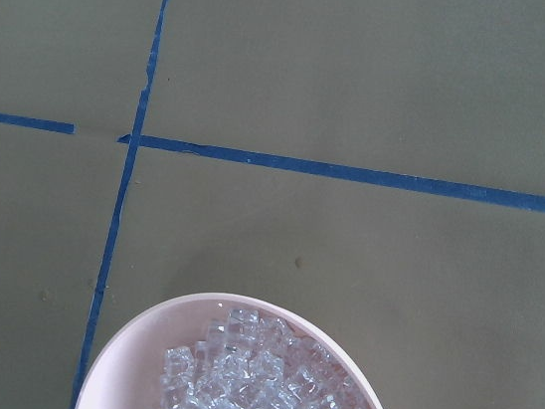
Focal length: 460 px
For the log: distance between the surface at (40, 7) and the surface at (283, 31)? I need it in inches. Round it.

My estimate is 11 inches.

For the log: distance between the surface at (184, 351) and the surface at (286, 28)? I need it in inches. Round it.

My estimate is 10 inches.

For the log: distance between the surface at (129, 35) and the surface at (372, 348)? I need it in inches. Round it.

My estimate is 14 inches.

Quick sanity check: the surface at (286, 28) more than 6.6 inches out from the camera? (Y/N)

Y

